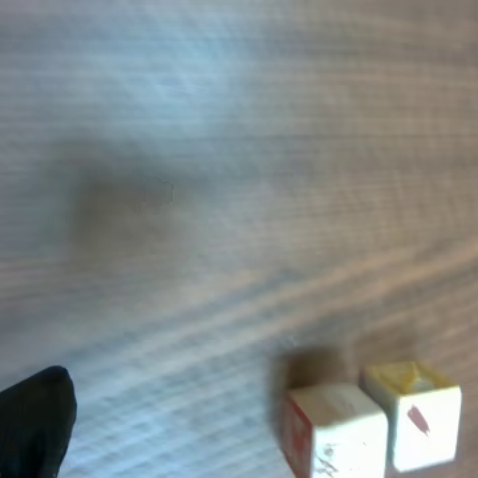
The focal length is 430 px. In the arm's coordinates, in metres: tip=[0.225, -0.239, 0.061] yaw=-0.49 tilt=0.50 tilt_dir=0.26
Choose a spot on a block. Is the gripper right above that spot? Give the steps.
Block: at (333, 418)
Where the gripper would land: (220, 306)
Error right in the image ≈ 0.036 m
Error up in the image ≈ -0.040 m
Image right, in the arm's axes = (cos(yaw), sin(yaw)) = (cos(-0.49), sin(-0.49)) = (0.882, -0.471)
Image up, in the arm's axes = (-sin(yaw), cos(yaw)) = (0.471, 0.882)
Move = error right · image right + error up · image up = 0.036 · (0.882, -0.471) + (-0.040) · (0.471, 0.882) = (0.013, -0.052) m
Target = tip + move = (0.225, -0.239) + (0.013, -0.052) = (0.238, -0.291) m
Distance to move = √(0.013² + (-0.052)²) = 0.054 m
Lined up (within 0.02 m)? 0.054 ≥ 0.02, so no
